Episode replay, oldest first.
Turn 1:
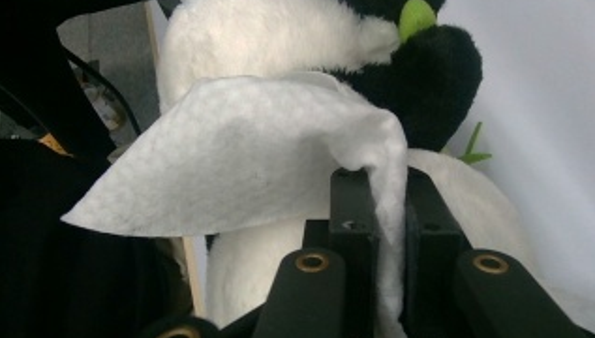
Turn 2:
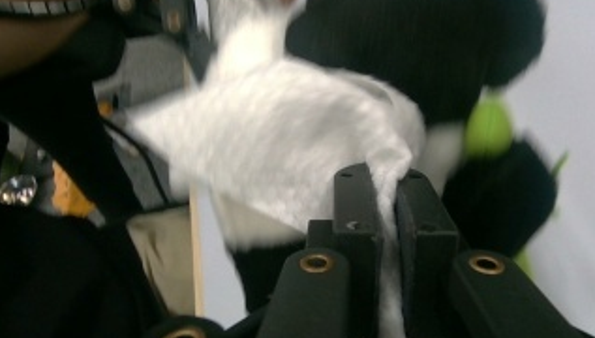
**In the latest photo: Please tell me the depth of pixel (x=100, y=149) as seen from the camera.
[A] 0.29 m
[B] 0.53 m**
B

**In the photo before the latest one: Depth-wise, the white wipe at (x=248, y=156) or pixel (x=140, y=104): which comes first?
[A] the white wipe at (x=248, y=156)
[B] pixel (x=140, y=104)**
A

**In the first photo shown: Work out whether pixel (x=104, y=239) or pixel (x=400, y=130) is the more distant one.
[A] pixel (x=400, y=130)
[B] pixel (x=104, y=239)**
B

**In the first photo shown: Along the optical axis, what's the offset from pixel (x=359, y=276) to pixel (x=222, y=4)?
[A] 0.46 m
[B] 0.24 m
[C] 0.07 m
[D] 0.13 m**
C

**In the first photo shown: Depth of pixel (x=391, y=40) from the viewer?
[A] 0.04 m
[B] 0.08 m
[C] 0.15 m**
C

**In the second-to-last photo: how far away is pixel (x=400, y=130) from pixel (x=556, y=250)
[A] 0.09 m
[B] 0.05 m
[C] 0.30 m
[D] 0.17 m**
D

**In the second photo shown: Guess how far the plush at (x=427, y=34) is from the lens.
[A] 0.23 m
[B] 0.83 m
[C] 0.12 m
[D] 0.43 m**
C

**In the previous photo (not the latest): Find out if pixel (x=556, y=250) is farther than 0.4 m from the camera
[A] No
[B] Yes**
A

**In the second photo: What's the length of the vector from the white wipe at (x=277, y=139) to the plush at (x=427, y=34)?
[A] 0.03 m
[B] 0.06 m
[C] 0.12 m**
B

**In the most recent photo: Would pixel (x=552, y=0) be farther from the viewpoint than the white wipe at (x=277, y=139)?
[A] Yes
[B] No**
A

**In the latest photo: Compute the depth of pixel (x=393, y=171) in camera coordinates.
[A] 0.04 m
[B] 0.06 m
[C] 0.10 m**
C

